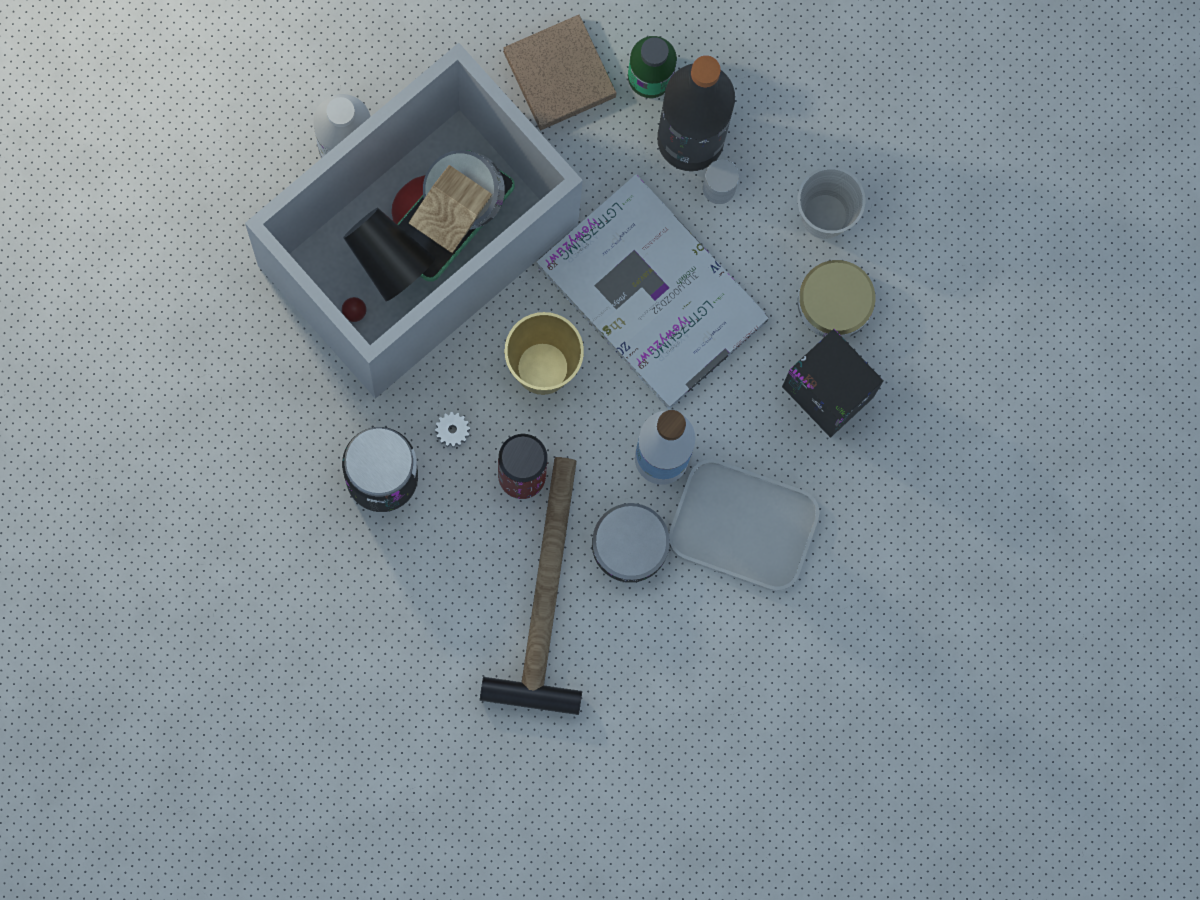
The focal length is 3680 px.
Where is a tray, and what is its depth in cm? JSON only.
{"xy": [744, 525], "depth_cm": 407.5}
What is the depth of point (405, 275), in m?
3.931
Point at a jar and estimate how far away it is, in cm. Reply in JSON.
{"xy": [380, 469], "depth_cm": 395.7}
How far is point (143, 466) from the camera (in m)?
4.069
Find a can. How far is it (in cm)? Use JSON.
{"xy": [836, 298], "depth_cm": 408.5}
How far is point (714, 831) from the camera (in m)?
4.024
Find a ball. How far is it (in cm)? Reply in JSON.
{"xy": [354, 309], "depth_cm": 407.2}
